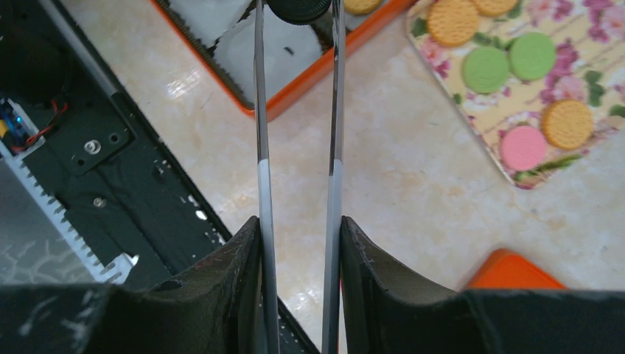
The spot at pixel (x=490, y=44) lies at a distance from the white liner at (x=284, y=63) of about 20.4 cm.
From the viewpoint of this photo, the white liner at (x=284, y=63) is 30.9 cm away.
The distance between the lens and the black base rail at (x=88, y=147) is 30.3 cm.
